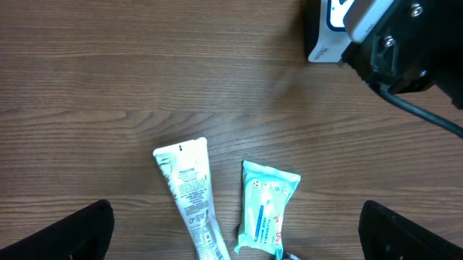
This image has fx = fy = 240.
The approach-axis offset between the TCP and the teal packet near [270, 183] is twenty centimetres.
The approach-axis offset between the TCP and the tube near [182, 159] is twenty-one centimetres.
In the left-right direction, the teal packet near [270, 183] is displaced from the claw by six centimetres right.
